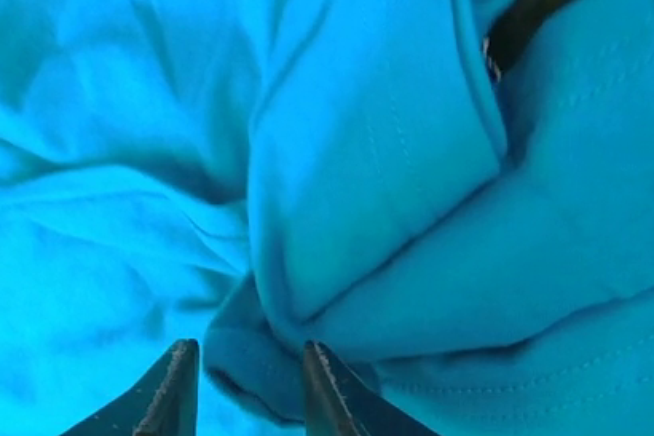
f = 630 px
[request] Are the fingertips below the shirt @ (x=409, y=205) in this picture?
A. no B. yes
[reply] B
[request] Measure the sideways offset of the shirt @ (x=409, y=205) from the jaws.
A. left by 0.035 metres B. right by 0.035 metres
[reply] B
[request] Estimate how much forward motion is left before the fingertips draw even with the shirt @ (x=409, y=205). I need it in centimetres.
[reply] 1.6 centimetres
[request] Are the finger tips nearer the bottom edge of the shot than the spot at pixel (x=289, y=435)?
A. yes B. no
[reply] B
